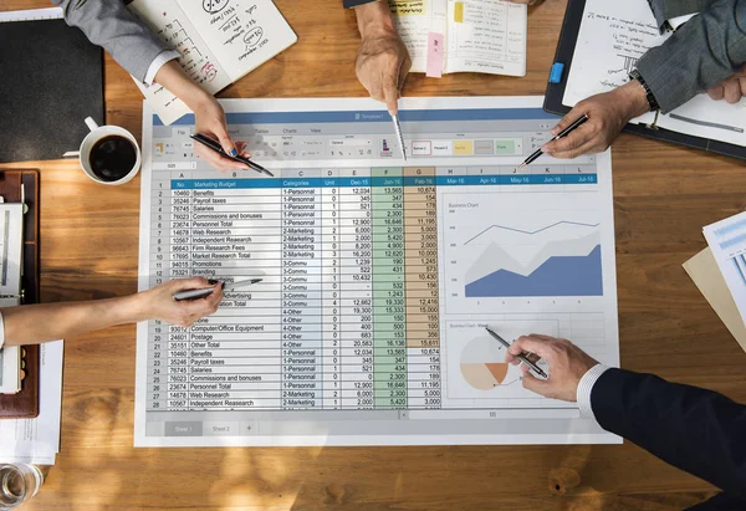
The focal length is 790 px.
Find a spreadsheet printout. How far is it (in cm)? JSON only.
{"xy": [373, 276], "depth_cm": 124.6}
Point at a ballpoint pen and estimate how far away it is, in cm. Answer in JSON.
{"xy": [211, 289], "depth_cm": 119.7}
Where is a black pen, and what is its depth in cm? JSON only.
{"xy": [225, 154], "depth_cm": 122.3}
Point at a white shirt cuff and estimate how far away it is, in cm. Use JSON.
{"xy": [588, 388], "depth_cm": 107.7}
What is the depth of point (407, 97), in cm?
126.2
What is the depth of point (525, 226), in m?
1.246
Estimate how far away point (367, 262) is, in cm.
124.8
